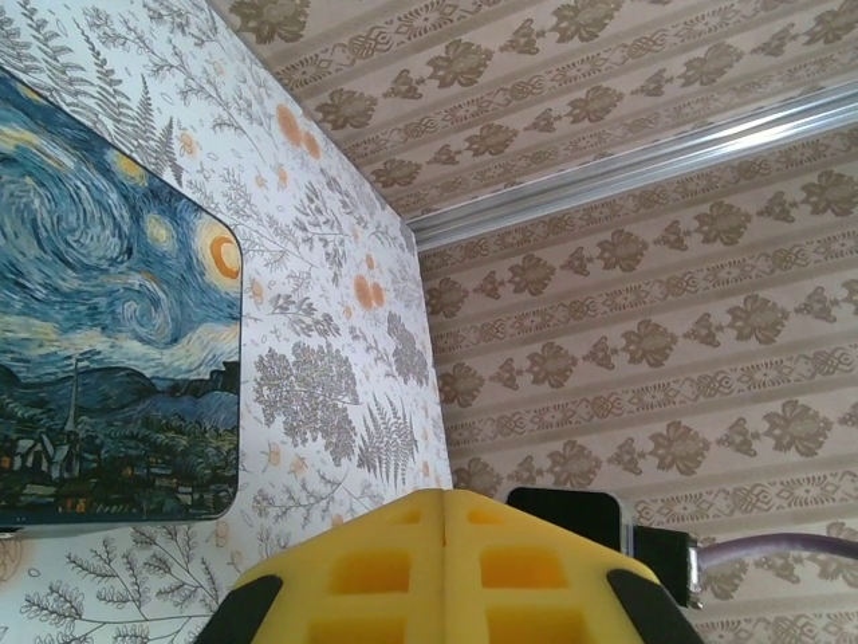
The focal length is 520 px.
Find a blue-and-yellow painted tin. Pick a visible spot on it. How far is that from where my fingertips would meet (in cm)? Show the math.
Where the fingertips would meet: pixel (443, 514), depth ≈ 9.4 cm
Blue-and-yellow painted tin: pixel (109, 309), depth ≈ 16.8 cm
Forward = object depth - fingertip depth = 16.8 - 9.4 = 7.4 cm
Right of the fingertips ≈ -10.7 cm
Down from the fingertips ≈ -3.9 cm
Distance = sqrt(forward^2 + right^2 + down^2) = sqrt(7.4^2 + (-10.7)^2 + (-3.9)^2) = 13.6 cm
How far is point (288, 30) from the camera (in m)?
0.49
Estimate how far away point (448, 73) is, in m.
0.57
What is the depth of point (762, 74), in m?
0.64
